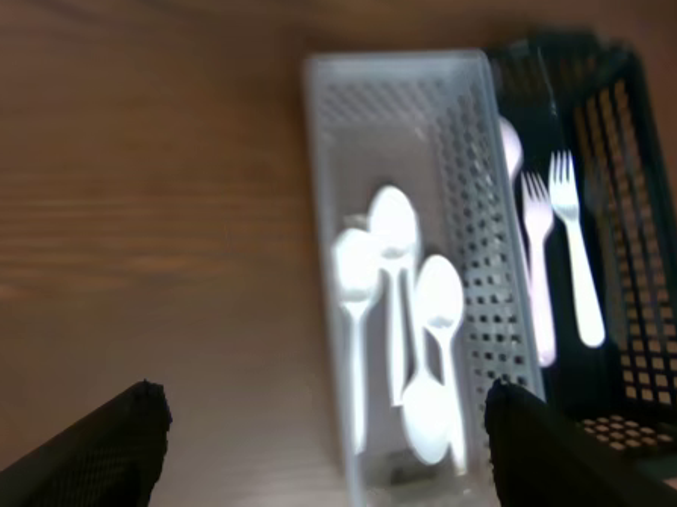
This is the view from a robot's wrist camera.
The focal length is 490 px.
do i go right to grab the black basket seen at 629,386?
yes
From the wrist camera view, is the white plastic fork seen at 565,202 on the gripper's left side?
no
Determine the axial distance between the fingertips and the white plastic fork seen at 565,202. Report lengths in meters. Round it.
0.31 m
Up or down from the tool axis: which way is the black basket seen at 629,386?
down
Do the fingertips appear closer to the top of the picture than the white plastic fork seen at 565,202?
no
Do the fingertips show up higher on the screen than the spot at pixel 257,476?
yes
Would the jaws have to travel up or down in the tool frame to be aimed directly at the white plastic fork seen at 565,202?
down
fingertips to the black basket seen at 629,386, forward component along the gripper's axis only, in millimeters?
218 mm
